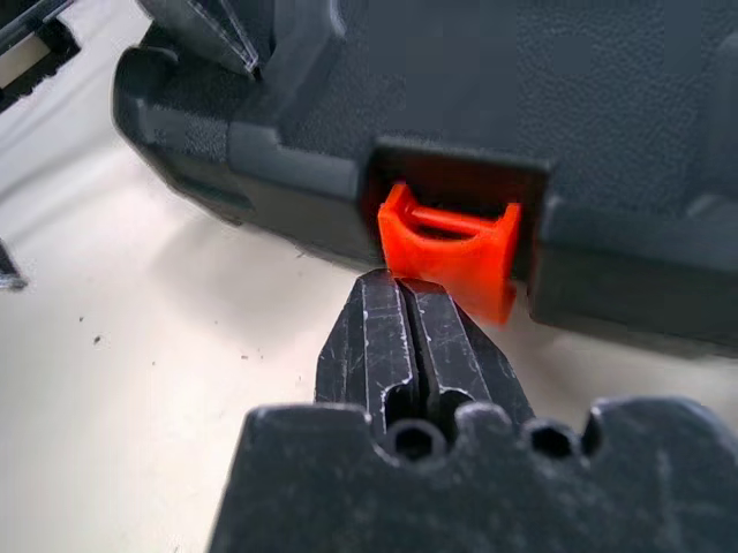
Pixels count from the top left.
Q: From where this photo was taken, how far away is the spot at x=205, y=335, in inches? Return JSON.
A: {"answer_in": 6.3}
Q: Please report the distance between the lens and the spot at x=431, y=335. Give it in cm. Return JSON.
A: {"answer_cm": 7.4}
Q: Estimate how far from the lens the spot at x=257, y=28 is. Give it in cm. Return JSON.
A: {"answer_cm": 11.6}
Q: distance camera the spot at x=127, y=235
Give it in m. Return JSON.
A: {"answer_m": 0.196}
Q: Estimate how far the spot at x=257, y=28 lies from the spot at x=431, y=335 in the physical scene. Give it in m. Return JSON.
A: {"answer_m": 0.093}
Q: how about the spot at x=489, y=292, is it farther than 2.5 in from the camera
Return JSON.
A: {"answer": true}
